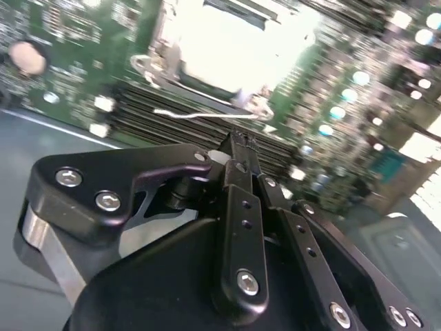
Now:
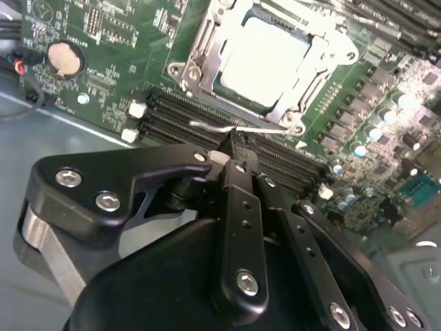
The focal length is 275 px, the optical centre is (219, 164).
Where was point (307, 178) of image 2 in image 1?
[279, 161]
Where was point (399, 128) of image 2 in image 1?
[360, 106]
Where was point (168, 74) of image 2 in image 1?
[132, 67]
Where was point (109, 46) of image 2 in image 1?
[71, 43]
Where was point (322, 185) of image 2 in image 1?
[294, 167]
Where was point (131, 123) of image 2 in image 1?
[100, 118]
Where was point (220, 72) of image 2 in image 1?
[184, 61]
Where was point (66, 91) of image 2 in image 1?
[32, 91]
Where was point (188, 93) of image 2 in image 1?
[155, 85]
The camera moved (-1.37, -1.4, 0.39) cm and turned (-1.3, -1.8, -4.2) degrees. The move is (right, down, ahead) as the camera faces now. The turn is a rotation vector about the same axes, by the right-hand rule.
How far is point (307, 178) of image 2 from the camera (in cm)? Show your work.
Match in image 1: (279, 161)
Lens distortion: small
Corrected for the turn = (279, 161) rotated by (1.3, 1.8, 4.2) degrees = (288, 159)
Parallax in x = 288 - 307 = -19 px
Pixels from centre = 288 - 219 = 69 px
Depth = (focal length * move right - pixels from centre * move ahead) / parallax = (275 * (-1.37) - 69 * 0.39) / (-19) = (-376.75 - 26.91) / (-19) = -403.66 / (-19) = 21.2 cm
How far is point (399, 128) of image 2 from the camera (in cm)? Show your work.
Match in image 1: (360, 106)
Lens distortion: small
Corrected for the turn = (360, 106) rotated by (1.3, 1.8, 4.2) degrees = (376, 109)
Parallax in x = 376 - 399 = -23 px
Pixels from centre = 376 - 219 = 157 px
Depth = (focal length * move right - pixels from centre * move ahead) / parallax = (275 * (-1.37) - 157 * 0.39) / (-23) = (-376.75 - 61.23) / (-23) = -437.98 / (-23) = 19.0 cm
